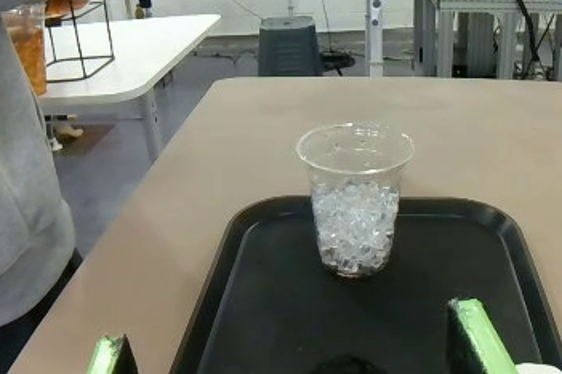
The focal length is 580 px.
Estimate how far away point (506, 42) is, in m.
2.279
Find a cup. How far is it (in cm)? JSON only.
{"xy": [340, 178], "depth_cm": 41.5}
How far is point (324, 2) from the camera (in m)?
3.751
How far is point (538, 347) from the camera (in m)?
0.374
